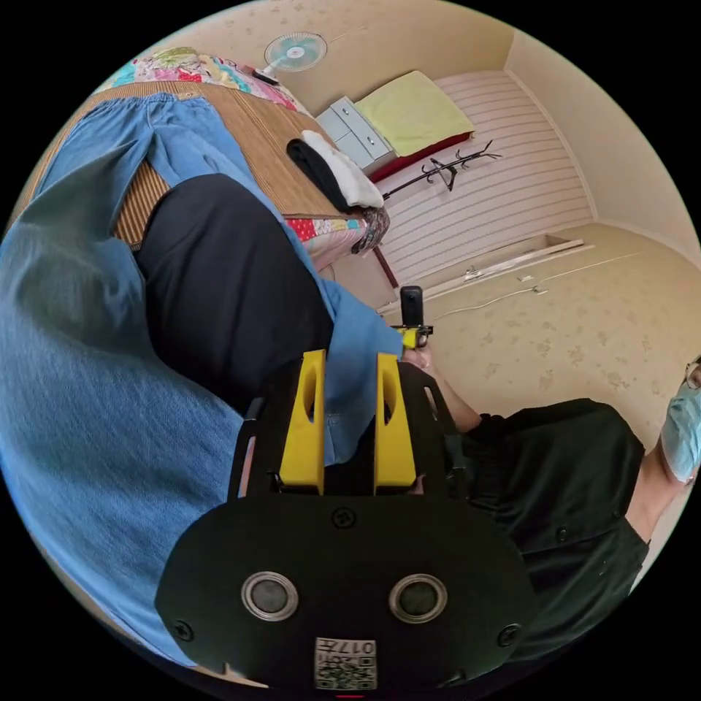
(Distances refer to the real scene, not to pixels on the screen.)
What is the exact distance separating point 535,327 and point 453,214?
2.478 metres

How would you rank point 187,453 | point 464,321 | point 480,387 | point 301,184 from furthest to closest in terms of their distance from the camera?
point 464,321, point 480,387, point 301,184, point 187,453

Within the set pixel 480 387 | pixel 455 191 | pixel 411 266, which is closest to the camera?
pixel 480 387

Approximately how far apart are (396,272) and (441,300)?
1630mm

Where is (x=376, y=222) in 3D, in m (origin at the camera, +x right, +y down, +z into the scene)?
(0.132, -0.845, 1.115)

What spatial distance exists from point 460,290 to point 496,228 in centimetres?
156.4

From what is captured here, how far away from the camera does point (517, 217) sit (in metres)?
2.063

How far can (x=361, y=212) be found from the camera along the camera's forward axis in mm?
998

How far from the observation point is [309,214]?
24.84 inches

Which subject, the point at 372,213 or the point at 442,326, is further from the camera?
the point at 442,326

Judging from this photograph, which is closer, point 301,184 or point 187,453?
point 187,453

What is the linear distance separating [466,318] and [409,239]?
2.161 meters

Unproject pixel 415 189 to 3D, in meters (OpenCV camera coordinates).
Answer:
(0.902, -2.535, 2.397)

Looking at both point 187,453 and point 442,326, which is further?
point 442,326

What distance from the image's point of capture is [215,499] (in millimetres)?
132

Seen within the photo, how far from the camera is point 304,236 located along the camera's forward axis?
62.3 cm

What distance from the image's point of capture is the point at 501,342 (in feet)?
3.724

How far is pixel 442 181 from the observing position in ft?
7.122

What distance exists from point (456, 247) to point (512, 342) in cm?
249.0

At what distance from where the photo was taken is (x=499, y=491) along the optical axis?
0.241 meters

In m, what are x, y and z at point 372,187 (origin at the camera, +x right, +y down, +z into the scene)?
(0.094, -0.956, 0.914)

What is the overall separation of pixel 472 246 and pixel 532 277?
165.0 cm

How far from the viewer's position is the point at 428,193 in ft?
7.799
